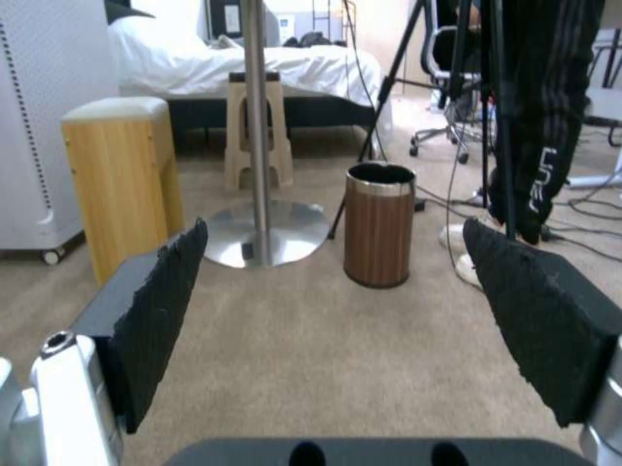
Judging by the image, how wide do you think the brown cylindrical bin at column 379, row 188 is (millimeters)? 197 millimeters
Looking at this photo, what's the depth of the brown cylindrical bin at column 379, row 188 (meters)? 0.873 meters
